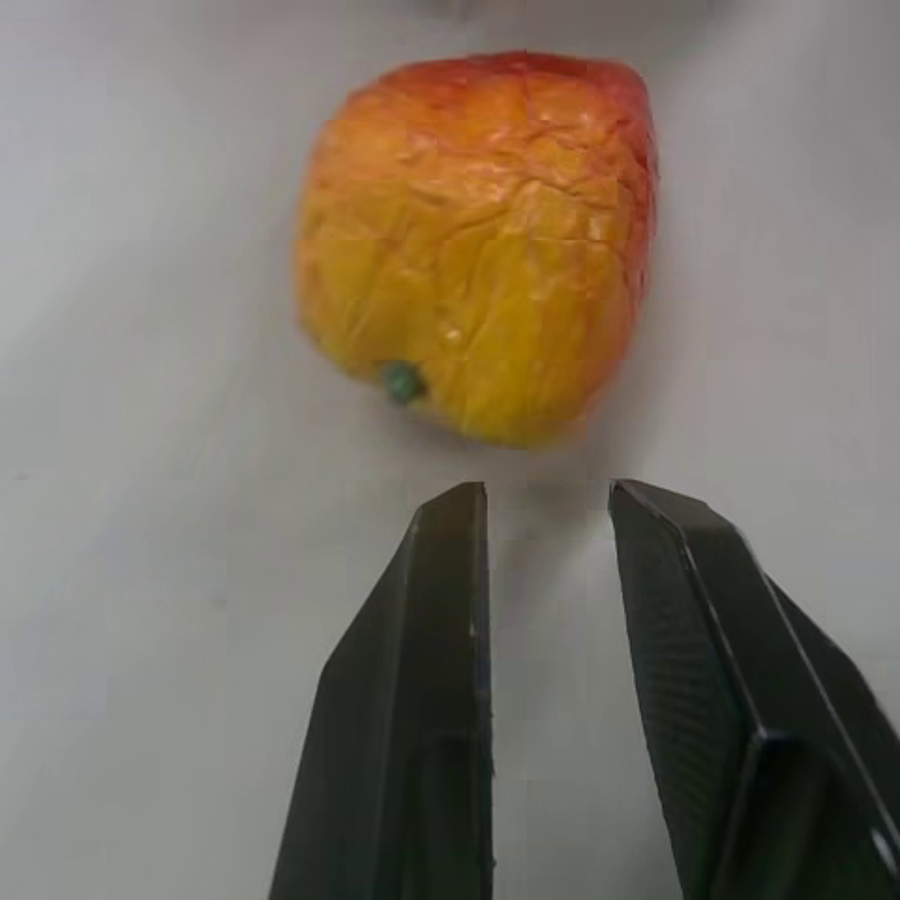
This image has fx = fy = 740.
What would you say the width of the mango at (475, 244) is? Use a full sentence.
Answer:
The estimated width of the mango at (475, 244) is 4.9 centimetres.
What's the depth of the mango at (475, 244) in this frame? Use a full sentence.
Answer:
The mango at (475, 244) sits 9.3 centimetres from the camera.
